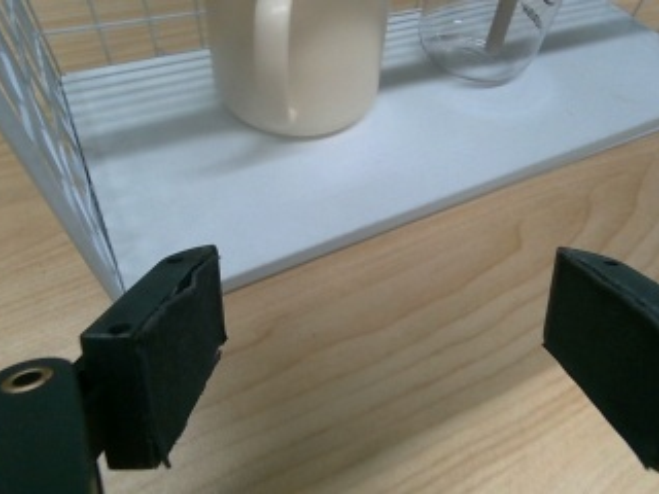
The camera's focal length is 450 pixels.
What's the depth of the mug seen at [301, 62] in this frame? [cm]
About 18.4cm.
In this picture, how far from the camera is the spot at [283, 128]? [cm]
It's about 21.6cm away.
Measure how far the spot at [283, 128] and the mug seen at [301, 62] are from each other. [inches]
I get 1.5in.
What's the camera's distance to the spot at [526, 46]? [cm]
Maybe 24.0cm.
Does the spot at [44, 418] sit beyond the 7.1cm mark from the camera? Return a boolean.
False
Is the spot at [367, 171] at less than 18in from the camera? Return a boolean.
True
